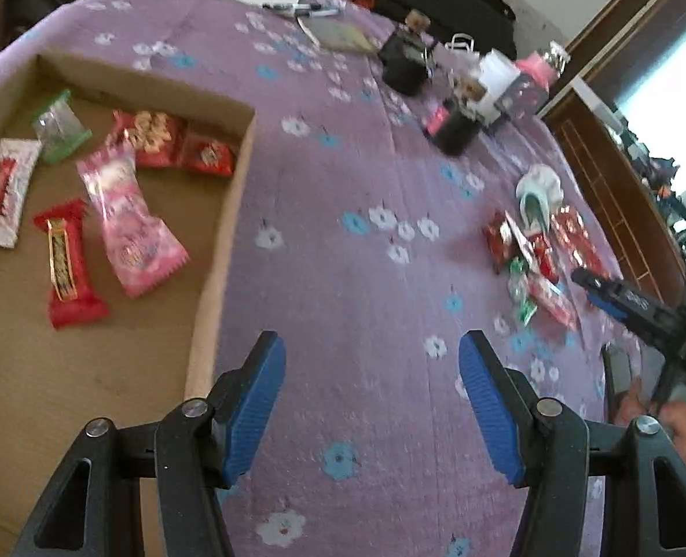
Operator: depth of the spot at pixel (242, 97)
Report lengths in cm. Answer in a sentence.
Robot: From the viewpoint of this photo, the spot at pixel (242, 97) is 28.2 cm away.
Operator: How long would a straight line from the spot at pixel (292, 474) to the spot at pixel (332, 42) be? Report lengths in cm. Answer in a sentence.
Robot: The 3D distance between the spot at pixel (292, 474) and the spot at pixel (332, 42) comes to 48.5 cm.
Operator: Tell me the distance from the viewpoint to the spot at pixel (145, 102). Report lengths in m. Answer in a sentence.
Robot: Relative to the camera, the spot at pixel (145, 102) sits at a depth of 0.208 m.
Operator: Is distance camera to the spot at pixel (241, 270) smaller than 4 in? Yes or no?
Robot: No.
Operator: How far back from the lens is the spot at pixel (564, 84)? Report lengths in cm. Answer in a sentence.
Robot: Measured from the camera, the spot at pixel (564, 84) is 126.4 cm away.
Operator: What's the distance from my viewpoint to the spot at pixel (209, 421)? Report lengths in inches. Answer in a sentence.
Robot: From where the picture was taken, the spot at pixel (209, 421) is about 3.0 in away.
